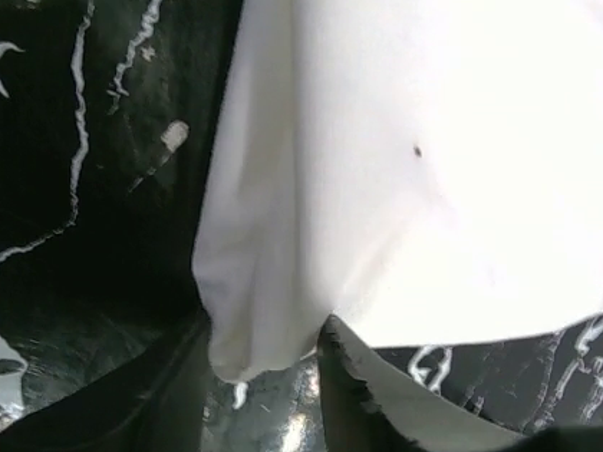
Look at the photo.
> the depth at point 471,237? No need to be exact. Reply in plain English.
The distance between the lens and point 471,237 is 0.19 m.
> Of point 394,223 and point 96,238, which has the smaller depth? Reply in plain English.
For point 394,223 versus point 96,238, closer to the camera is point 96,238.
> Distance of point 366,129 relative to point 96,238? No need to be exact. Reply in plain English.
Point 366,129 lies at a distance from point 96,238 of about 0.07 m.
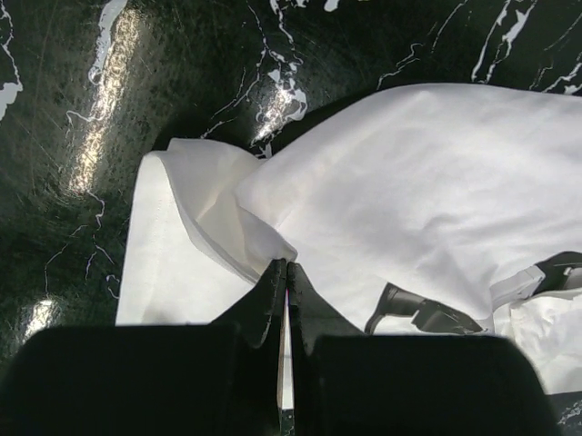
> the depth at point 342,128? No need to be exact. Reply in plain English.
The distance between the lens and point 342,128 is 0.19 m.
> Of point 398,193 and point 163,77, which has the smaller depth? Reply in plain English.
For point 398,193 versus point 163,77, closer to the camera is point 163,77.
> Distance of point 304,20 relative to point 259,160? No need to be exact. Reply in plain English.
Point 304,20 lies at a distance from point 259,160 of about 0.08 m.
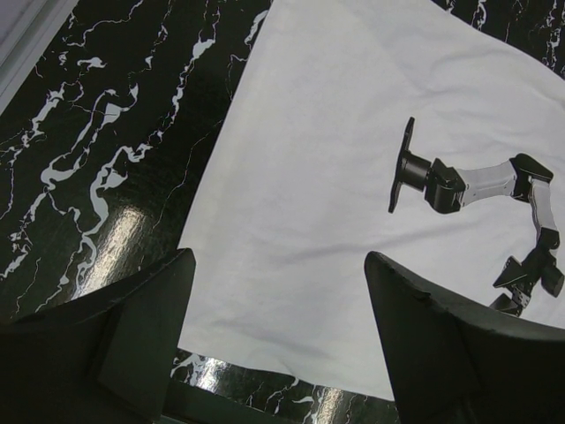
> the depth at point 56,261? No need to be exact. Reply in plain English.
The distance between the lens and point 56,261 is 0.30 m.
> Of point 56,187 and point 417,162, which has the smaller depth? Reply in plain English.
For point 56,187 versus point 417,162, closer to the camera is point 56,187.
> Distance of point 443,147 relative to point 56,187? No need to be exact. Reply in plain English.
Point 443,147 lies at a distance from point 56,187 of about 0.42 m.
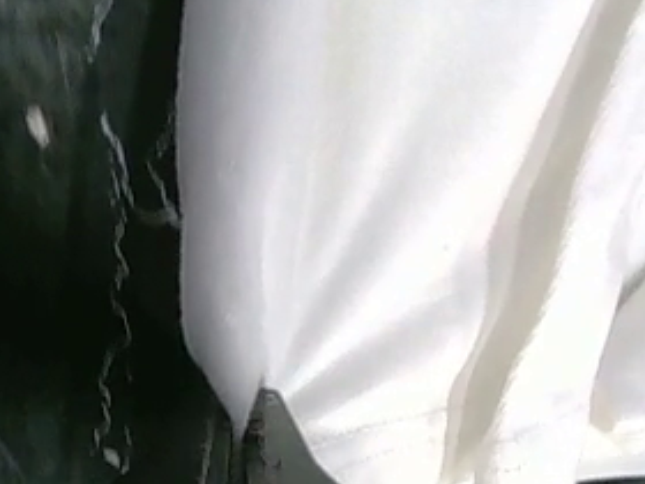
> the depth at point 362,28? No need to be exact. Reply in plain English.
The distance between the lens and point 362,28 is 0.14 m.
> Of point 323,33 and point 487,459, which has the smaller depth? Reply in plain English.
For point 323,33 versus point 487,459, closer to the camera is point 323,33.
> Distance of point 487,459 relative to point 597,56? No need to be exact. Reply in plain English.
Point 487,459 lies at a distance from point 597,56 of about 0.08 m.
